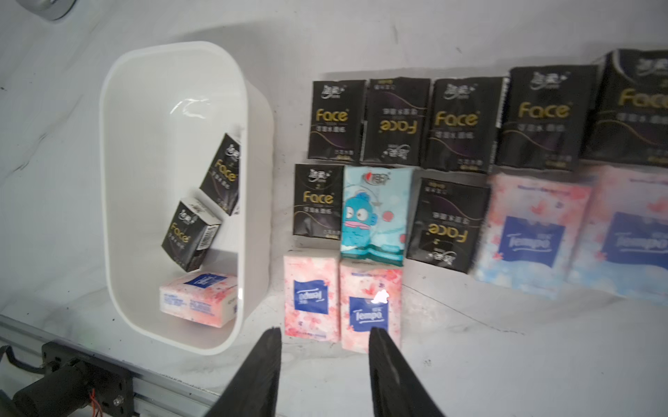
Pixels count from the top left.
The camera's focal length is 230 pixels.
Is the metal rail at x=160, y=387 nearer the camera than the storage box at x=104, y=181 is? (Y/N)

N.

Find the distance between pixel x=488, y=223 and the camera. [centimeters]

16.5 centimeters.

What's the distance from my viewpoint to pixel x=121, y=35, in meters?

0.285 meters.

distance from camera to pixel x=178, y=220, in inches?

9.9 inches.

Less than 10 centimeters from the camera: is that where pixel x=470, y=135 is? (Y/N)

N.

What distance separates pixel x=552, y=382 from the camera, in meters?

0.184 meters.

